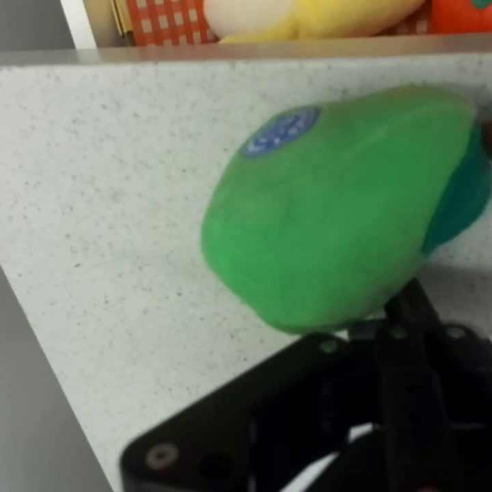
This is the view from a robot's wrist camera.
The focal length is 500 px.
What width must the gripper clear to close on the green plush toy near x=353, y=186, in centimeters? roughly 5.5 centimetres
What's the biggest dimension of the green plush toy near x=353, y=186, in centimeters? Roughly 8.1 centimetres at its longest.
